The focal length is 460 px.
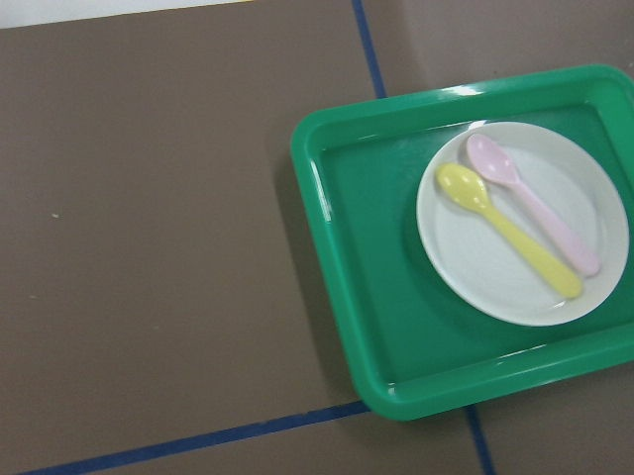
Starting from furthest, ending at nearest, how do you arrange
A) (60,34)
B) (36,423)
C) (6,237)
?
1. (60,34)
2. (6,237)
3. (36,423)

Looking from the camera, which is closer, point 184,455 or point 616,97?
point 184,455

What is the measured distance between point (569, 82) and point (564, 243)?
15.5 centimetres

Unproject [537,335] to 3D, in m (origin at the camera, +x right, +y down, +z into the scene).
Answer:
(0.187, 0.082, 0.390)

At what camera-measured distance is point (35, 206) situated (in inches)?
15.17

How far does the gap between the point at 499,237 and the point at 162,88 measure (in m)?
0.33

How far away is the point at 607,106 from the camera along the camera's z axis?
0.44 m

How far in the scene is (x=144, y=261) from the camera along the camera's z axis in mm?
381

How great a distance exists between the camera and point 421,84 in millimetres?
440

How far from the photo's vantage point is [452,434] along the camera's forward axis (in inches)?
14.46

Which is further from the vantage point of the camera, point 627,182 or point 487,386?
point 627,182

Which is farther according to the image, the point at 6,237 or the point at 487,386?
the point at 6,237

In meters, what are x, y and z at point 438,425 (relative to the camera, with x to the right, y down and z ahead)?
(0.097, 0.149, 0.368)

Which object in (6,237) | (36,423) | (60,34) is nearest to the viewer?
(36,423)

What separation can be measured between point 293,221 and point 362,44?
0.628ft

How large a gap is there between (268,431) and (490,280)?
221 millimetres

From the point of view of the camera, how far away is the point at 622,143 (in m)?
0.43

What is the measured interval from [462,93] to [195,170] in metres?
0.25

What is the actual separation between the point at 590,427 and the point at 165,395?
0.35m

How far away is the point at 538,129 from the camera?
421 millimetres

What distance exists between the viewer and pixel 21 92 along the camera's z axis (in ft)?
1.34

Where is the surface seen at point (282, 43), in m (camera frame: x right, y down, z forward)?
(-0.033, -0.188, 0.440)

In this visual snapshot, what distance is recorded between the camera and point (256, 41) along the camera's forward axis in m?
0.44
